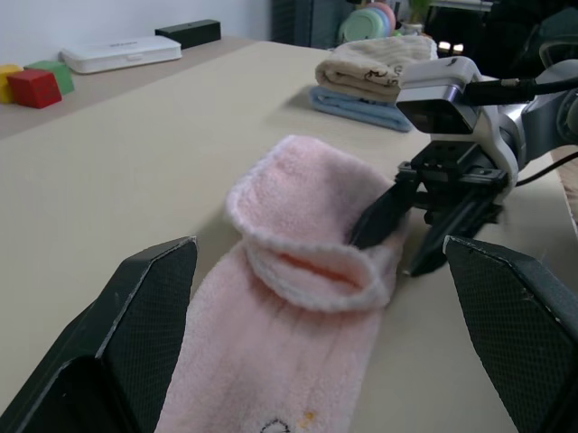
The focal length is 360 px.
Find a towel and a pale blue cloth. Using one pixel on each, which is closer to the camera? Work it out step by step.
Towel: at (284, 317), depth ≈ 21.7 cm
Pale blue cloth: at (384, 115), depth ≈ 47.5 cm
Comparison: 21.7 < 47.5
Closer to the camera: towel
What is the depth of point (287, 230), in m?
0.24
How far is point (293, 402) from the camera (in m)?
0.18
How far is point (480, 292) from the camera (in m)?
0.08
